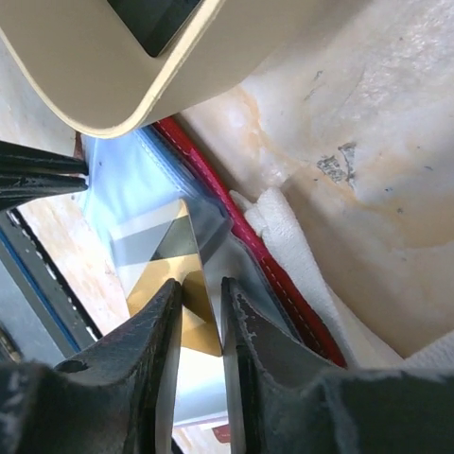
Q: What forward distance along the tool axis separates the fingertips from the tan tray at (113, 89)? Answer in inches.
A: 0.9
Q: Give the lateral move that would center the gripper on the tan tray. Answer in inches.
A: 0.9 to the left
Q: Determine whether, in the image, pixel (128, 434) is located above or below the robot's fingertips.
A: below
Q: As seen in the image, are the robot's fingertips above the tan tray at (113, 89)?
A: no
